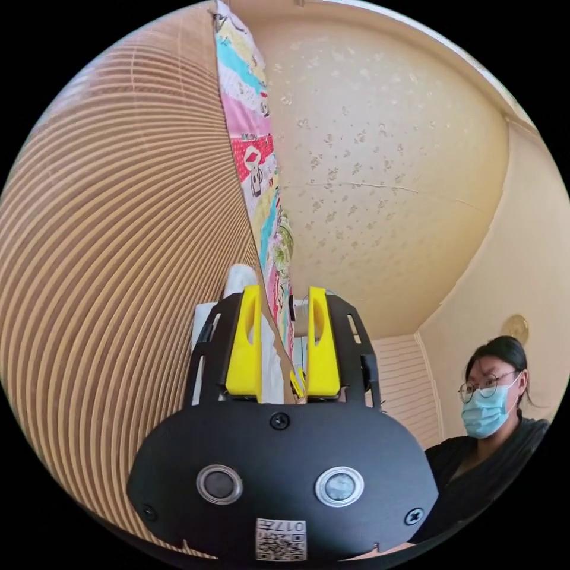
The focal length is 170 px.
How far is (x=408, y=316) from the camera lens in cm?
241.0

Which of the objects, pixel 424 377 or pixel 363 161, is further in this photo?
pixel 424 377

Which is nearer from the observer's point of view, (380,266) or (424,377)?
(380,266)

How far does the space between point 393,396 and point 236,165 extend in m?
3.620

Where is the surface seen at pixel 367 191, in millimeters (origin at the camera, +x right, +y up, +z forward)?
(583, 730, 1026)

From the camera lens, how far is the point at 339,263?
1.556m

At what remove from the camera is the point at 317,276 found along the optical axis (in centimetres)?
168.2

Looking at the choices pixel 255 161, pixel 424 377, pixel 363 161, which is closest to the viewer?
pixel 255 161

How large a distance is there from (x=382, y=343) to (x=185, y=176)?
3.726 m

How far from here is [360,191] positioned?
3.390 feet

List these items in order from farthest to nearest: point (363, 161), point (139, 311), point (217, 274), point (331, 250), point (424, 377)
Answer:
point (424, 377), point (331, 250), point (363, 161), point (217, 274), point (139, 311)

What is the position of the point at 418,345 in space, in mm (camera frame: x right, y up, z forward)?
(2812, -1193, 2845)

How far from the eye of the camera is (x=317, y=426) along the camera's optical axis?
0.044 meters

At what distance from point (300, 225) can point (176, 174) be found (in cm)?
121.6

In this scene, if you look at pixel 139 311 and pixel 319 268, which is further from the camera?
pixel 319 268

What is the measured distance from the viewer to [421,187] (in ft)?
3.041

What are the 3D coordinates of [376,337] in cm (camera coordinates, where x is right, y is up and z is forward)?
(172.2, -91.9, 293.7)

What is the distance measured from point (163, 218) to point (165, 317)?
3.88 inches

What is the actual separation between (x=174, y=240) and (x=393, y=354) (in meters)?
3.752

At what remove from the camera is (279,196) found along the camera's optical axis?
108.1cm

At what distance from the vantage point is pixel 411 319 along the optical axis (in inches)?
98.18

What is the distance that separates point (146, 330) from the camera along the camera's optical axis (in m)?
0.110

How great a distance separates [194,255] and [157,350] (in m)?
0.122
